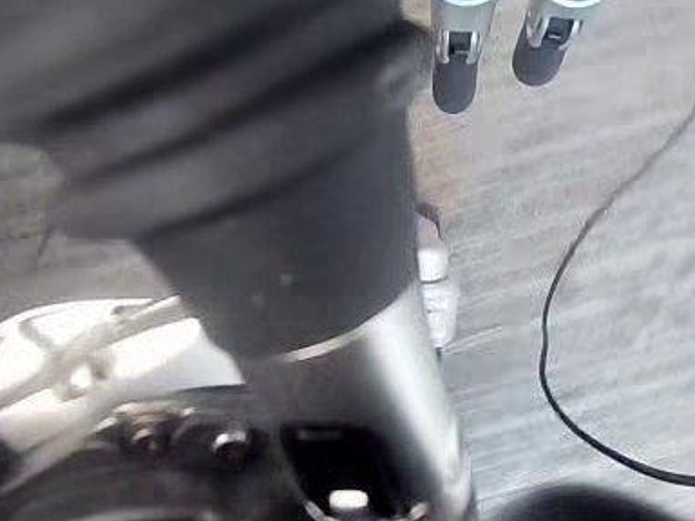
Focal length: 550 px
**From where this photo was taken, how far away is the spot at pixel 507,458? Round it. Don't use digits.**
sixty-nine centimetres

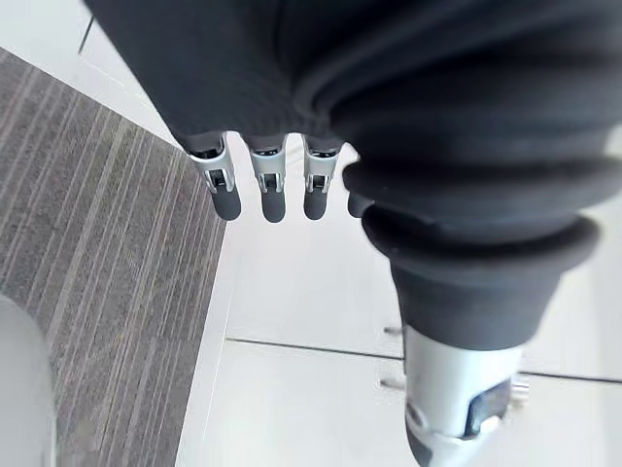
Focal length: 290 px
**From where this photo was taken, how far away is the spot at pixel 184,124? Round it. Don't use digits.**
eight centimetres

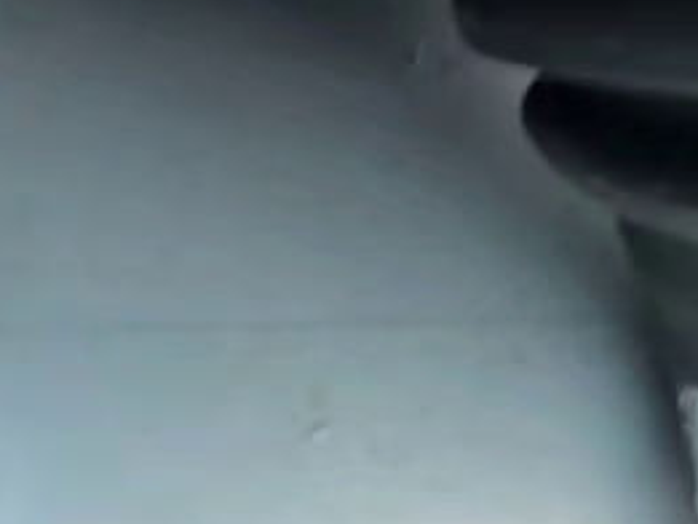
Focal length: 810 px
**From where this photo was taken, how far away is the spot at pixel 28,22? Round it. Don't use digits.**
seven centimetres

